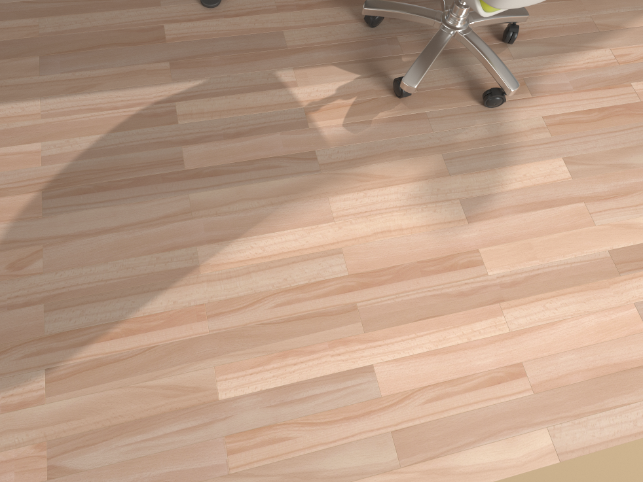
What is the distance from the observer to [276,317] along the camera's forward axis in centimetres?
163

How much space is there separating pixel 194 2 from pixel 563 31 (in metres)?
1.42

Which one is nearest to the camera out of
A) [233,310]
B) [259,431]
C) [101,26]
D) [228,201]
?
[259,431]

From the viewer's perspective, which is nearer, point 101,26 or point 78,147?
point 78,147

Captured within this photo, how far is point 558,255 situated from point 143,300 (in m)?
1.24

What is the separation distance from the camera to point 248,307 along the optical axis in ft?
5.36

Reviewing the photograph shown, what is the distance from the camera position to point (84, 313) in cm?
158

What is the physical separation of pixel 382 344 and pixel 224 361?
0.43 m

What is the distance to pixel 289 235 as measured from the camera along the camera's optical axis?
1726 mm

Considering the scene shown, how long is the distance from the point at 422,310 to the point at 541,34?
4.05ft

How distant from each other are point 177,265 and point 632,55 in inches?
73.5

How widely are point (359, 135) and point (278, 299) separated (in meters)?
0.61

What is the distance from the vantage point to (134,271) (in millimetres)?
1633

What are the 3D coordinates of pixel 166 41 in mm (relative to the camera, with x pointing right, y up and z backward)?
(-541, 694, -1941)

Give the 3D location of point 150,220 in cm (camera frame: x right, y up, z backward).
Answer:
(-50, 6, -170)

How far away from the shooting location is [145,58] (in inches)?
75.0

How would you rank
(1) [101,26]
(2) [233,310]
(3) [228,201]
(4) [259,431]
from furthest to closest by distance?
(1) [101,26] → (3) [228,201] → (2) [233,310] → (4) [259,431]

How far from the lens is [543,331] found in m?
1.71

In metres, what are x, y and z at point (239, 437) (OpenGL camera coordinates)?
(-0.21, -0.49, -1.51)

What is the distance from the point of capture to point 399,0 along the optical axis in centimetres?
214

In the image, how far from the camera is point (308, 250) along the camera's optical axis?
1717 millimetres

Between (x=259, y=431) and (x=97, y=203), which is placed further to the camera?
(x=97, y=203)

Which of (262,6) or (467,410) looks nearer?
(467,410)
